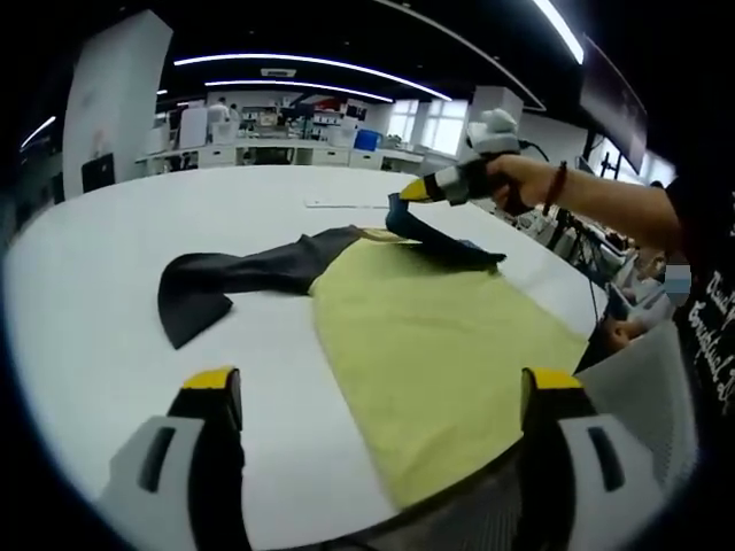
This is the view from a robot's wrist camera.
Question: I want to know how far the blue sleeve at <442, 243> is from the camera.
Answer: 0.416 m

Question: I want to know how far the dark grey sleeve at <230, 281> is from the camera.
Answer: 0.262 m

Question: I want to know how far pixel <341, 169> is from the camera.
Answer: 1.087 m

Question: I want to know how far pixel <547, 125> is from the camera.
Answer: 3.472 m

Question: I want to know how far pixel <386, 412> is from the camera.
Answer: 0.179 m

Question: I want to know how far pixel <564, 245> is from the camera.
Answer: 1.754 m

